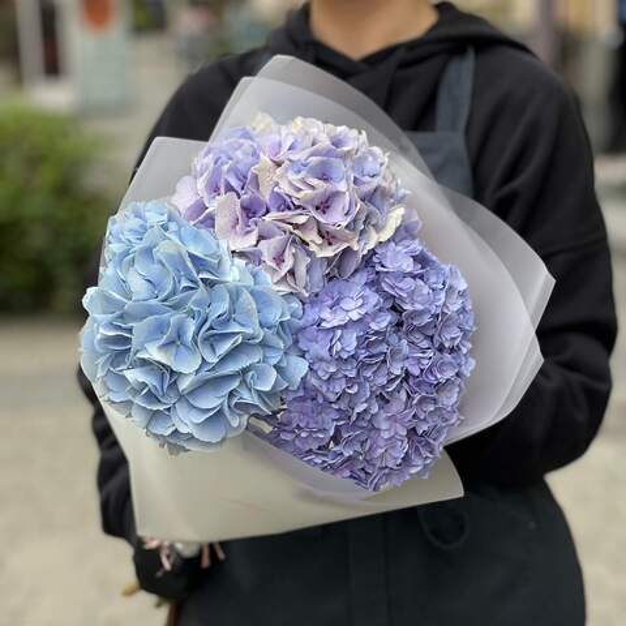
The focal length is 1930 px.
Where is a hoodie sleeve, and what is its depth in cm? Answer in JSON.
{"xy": [574, 254], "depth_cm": 199.9}
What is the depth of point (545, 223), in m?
2.005
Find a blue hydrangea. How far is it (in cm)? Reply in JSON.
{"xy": [381, 367], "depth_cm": 173.9}
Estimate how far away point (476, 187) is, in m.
2.023
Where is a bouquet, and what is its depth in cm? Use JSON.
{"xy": [300, 320], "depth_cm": 172.2}
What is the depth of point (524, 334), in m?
1.856
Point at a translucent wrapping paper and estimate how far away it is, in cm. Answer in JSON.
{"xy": [447, 232], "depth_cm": 187.2}
